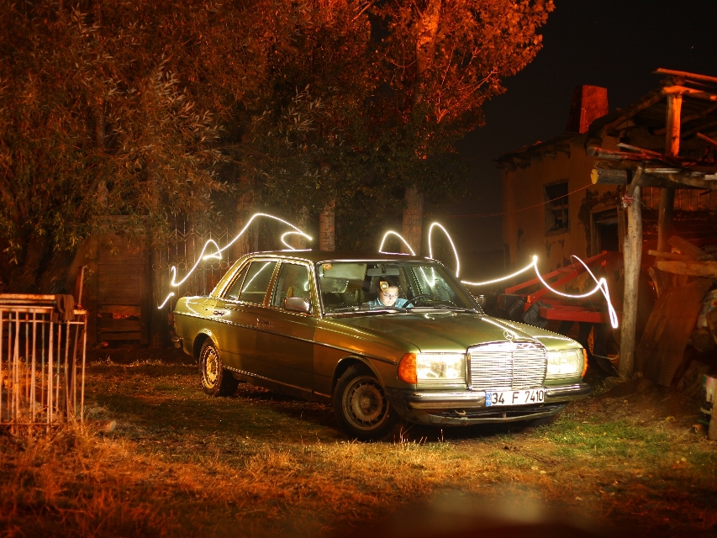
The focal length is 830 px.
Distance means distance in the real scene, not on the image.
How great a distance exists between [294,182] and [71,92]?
5182 mm

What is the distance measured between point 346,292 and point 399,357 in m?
1.71

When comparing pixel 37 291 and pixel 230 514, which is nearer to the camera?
pixel 230 514

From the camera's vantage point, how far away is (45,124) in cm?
1023

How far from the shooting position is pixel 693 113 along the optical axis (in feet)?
37.3

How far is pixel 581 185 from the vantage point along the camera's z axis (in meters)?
19.7

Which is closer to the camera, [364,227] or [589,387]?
[589,387]

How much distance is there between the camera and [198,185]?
40.9ft

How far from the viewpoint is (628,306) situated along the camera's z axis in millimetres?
10743

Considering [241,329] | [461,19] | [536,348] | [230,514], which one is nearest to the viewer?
[230,514]

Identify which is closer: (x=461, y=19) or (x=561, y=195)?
(x=461, y=19)

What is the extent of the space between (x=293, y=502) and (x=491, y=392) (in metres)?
2.31

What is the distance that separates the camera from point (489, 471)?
21.1 feet

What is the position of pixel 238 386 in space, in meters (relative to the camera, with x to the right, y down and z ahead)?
(-1.49, 1.46, 10.28)

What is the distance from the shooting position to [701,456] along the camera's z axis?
22.9ft

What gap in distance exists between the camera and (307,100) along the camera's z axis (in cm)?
1479

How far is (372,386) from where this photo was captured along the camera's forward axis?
7.45 meters

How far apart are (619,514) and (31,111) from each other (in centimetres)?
798

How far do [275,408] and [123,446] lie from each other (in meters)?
2.74

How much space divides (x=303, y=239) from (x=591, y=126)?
6.22m

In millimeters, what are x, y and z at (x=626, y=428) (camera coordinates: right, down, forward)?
(2687, 1596, 8296)

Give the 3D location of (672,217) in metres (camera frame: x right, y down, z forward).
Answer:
(4.18, -0.69, 11.03)

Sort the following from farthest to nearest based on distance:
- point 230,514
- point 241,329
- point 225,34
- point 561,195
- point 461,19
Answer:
point 561,195
point 461,19
point 225,34
point 241,329
point 230,514
